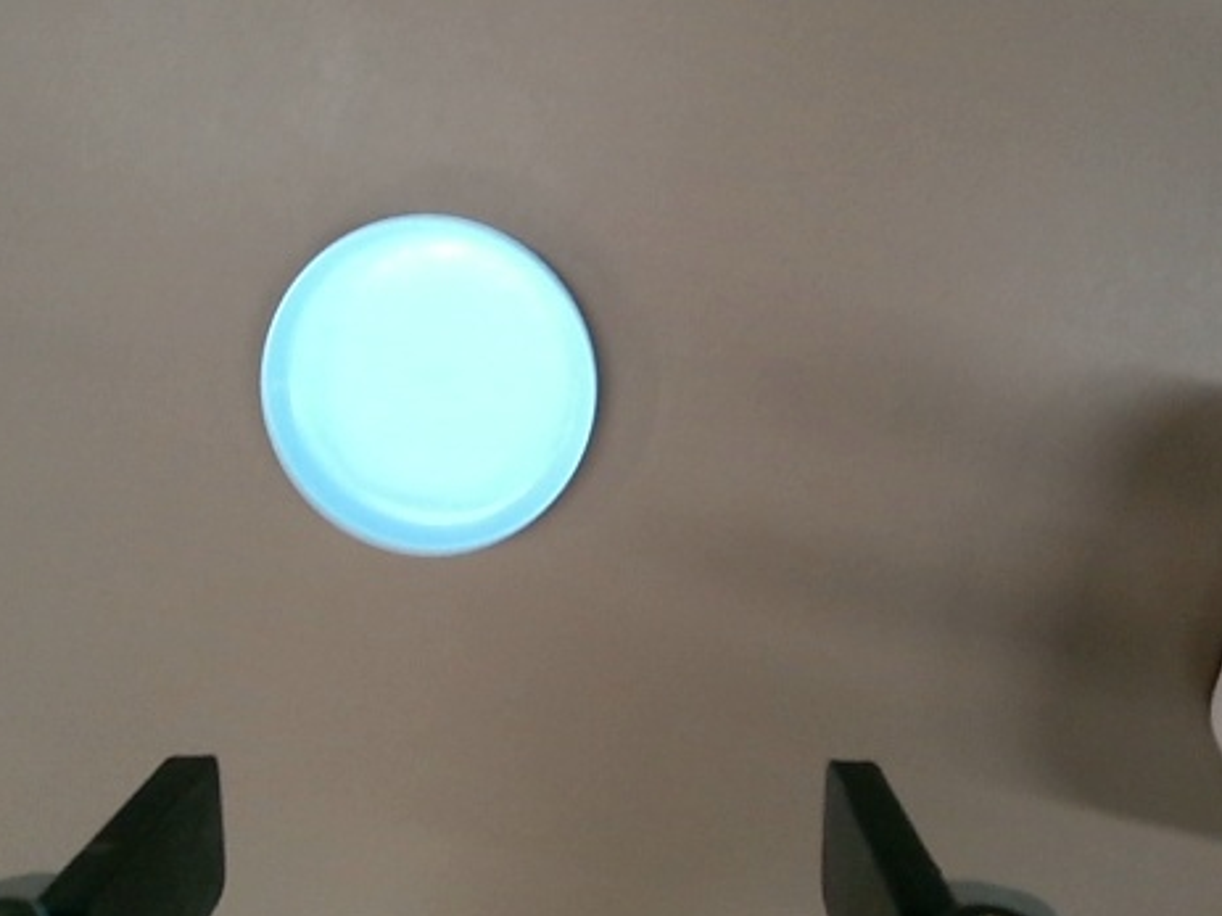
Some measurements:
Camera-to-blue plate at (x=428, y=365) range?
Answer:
Roughly 571 millimeters
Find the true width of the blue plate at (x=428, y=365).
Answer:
Roughly 185 millimeters
